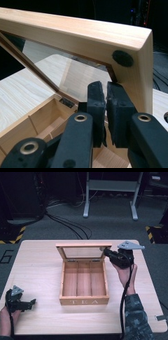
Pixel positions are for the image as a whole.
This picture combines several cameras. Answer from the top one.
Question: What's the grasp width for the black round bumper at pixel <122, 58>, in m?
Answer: approximately 0.011 meters

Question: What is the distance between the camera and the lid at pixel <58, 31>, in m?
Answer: approximately 0.091 meters

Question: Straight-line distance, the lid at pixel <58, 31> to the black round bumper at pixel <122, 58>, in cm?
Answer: approximately 4.2 centimeters

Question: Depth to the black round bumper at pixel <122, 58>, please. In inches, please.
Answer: approximately 3.1 inches

